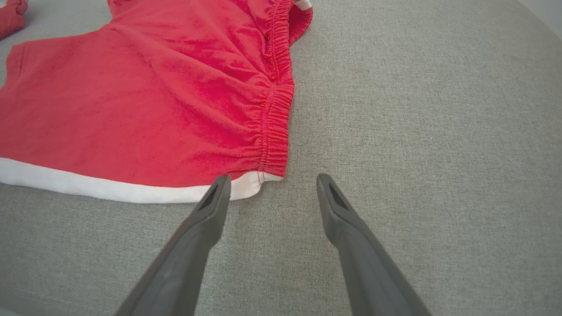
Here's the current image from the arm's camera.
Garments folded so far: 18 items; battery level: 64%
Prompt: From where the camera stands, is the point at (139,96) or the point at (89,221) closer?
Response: That would be the point at (89,221).

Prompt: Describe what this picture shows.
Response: A red garment with white trim and a gathered elastic edge lies on a grey surface, with two dark gripper fingers reaching in from the bottom.

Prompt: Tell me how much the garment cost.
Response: I can't tell the garment's price from the photo.

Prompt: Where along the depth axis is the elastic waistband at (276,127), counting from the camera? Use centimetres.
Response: I'd say 13.1 centimetres.

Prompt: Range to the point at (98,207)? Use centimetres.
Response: Depth: 15.0 centimetres.

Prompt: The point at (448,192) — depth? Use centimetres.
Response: It's roughly 14.3 centimetres from the lens.

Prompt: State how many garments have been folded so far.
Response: 18 items have been folded so far.

